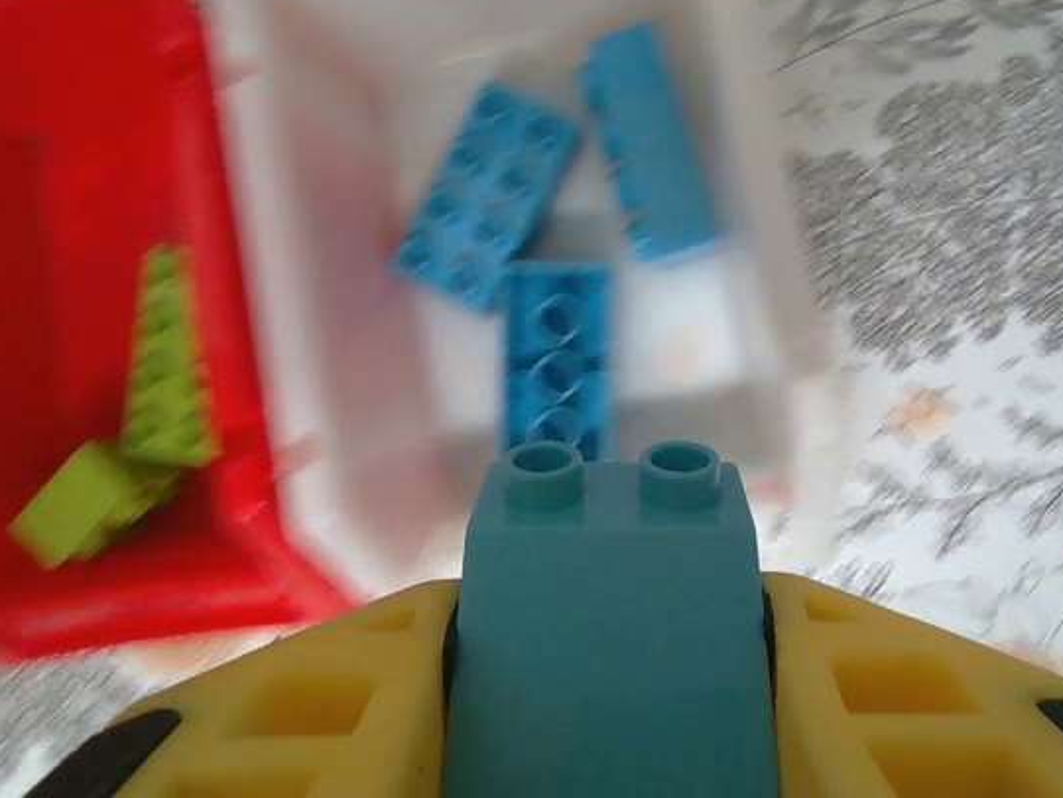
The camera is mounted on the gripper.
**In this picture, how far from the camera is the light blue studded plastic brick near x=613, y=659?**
Estimated at 7.3 cm.

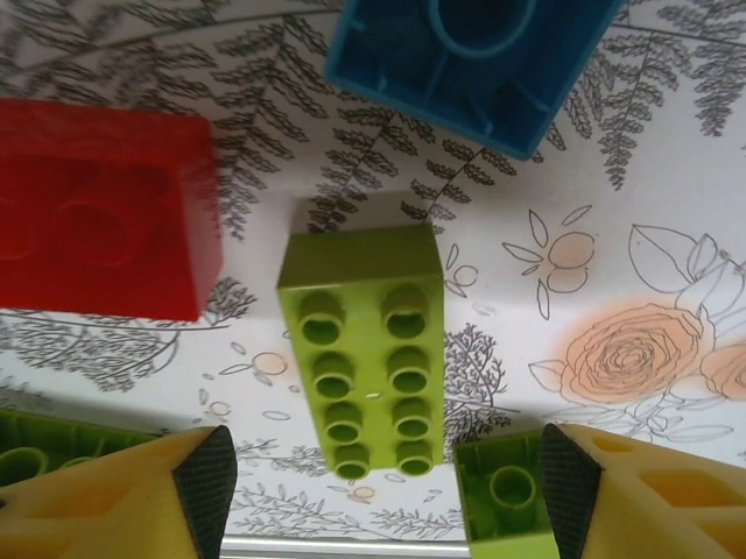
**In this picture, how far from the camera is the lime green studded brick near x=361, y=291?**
Estimated at 8.6 cm.

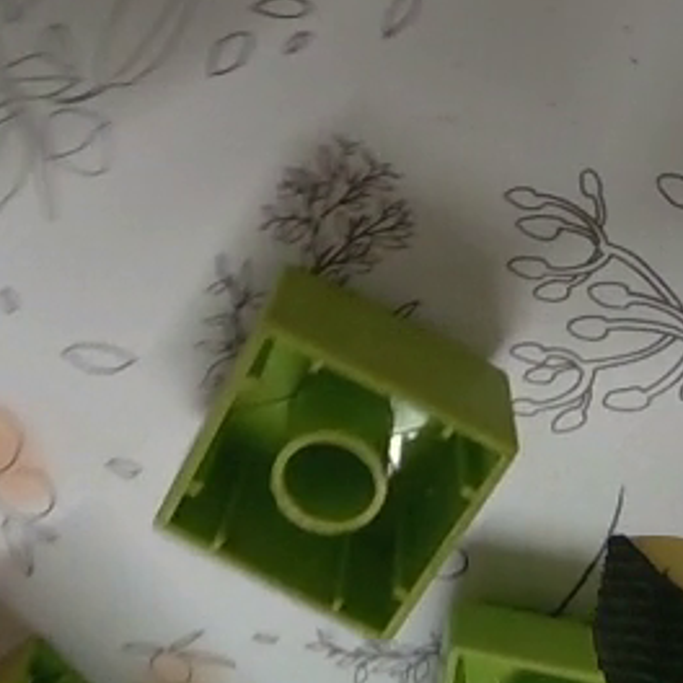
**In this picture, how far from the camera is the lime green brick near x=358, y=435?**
Estimated at 11.7 cm.

